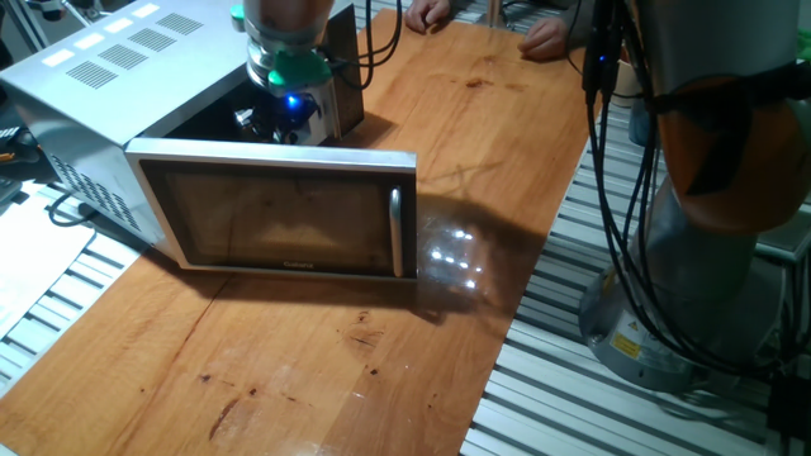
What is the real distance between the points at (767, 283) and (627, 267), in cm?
14.5
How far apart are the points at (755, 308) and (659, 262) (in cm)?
11.7
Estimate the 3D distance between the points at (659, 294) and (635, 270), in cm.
4.0
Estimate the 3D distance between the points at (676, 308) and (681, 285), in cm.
3.0
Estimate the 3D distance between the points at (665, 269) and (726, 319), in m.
0.09
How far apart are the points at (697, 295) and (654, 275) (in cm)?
4.9
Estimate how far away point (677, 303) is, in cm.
65.7
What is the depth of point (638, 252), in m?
0.69
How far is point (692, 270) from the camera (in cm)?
64.5
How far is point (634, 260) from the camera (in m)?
0.69
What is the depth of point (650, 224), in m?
0.69
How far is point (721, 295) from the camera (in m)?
0.64
